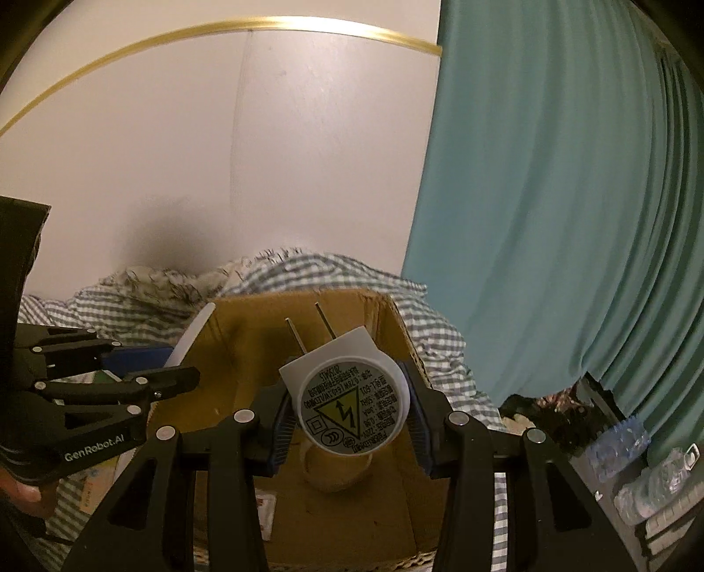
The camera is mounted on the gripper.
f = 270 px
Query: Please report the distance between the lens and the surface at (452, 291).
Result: 0.608 metres
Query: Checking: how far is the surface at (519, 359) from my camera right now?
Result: 0.804 metres
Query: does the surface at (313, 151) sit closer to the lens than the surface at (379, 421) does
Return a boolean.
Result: false
